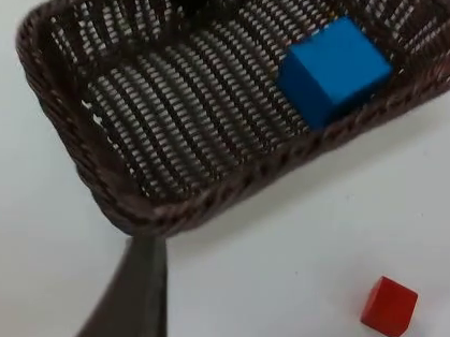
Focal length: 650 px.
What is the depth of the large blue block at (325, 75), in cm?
54.5
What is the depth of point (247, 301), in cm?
50.4
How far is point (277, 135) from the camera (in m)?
0.577
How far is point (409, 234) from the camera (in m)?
0.543
